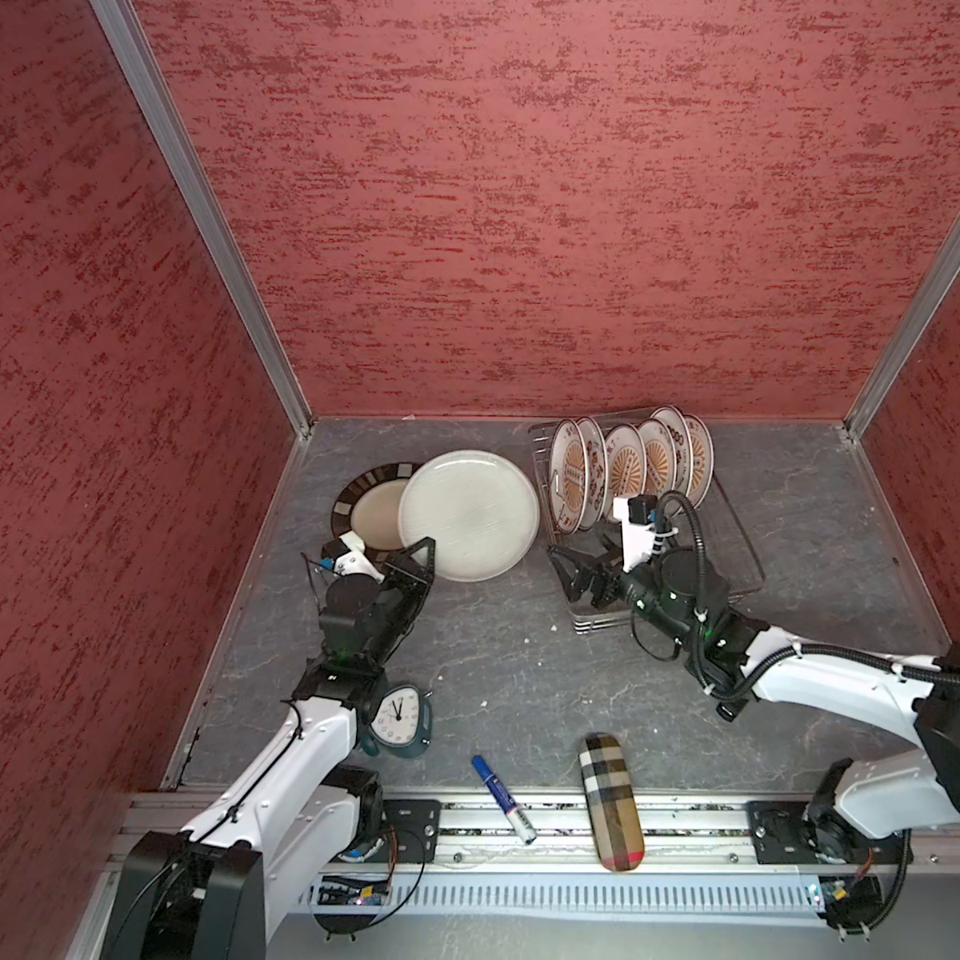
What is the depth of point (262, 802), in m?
0.47
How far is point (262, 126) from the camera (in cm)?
83.8
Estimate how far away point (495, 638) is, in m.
0.93
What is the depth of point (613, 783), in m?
0.76
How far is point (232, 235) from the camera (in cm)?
96.5
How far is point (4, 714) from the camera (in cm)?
59.0
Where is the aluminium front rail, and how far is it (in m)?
(671, 830), 0.765 m
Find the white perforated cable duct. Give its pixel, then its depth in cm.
(412, 894), 70.6 cm
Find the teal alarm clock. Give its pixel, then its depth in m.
(422, 744), 0.796 m
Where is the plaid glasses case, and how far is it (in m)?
(614, 814), 0.735 m
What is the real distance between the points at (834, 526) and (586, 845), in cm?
70.0
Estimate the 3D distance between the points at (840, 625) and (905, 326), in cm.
57.0
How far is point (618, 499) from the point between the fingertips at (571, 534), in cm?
11.2
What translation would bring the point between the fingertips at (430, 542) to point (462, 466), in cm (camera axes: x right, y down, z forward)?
3.9, -11.1, 4.8
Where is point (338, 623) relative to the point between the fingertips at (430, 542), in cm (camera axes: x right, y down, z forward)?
-4.8, 6.0, -22.6
